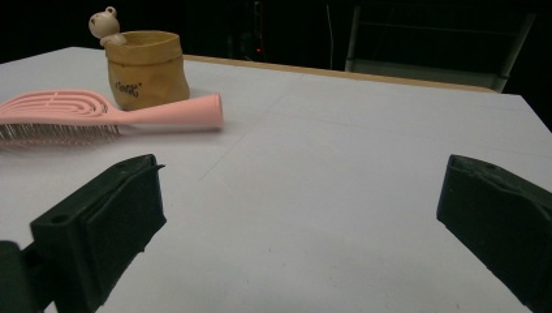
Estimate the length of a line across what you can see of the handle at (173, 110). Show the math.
Actual size ≈ 8.2 cm
Opposite edges: (136, 110), (221, 110)
Size in pixels = 221 - 136 = 85 px
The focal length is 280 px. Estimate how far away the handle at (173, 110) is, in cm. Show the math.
Depth = focal length · actual size / size in pixels = 280 · 8.2 / 85 = 27.0 cm
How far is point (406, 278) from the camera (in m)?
0.147
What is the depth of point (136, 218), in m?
0.074
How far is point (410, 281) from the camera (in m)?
0.146
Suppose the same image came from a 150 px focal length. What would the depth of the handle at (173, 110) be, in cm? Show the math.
Depth = focal length · actual size / size in pixels = 150 · 8.2 / 85 = 14.5 cm
